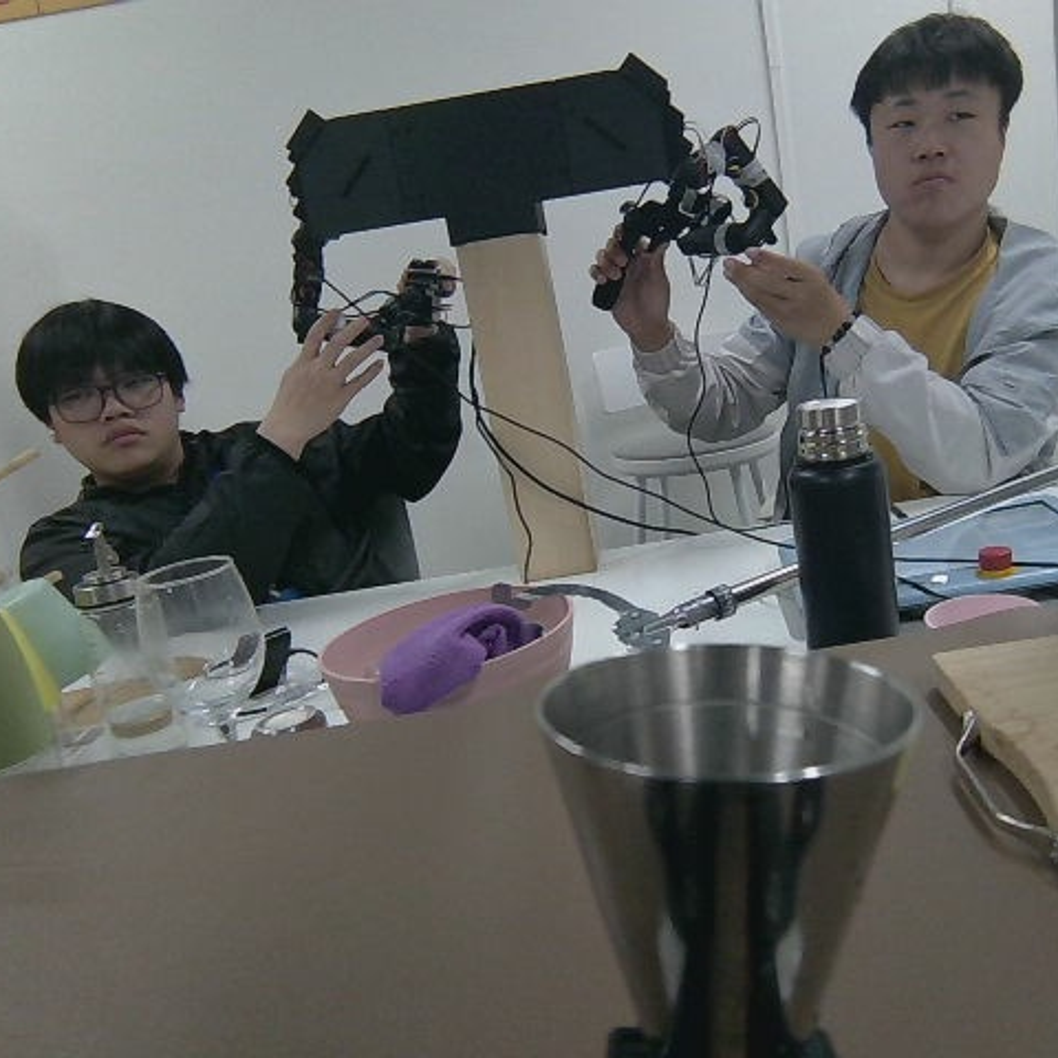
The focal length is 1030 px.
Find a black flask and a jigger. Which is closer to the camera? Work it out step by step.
Black flask: pixel (836, 474), depth ≈ 72.4 cm
Jigger: pixel (735, 728), depth ≈ 15.8 cm
Comparison: 15.8 < 72.4
Closer: jigger
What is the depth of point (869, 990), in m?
0.34
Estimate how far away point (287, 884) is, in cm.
45.8
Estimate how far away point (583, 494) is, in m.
1.20
